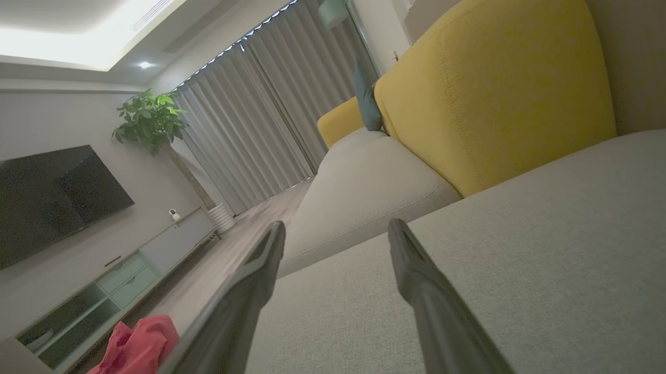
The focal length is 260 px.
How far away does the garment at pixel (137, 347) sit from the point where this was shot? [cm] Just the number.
38.4
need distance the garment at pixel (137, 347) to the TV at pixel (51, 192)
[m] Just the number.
2.656
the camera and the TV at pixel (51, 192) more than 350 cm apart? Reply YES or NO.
NO
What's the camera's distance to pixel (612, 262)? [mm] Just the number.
213
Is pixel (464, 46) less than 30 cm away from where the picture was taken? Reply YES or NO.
NO
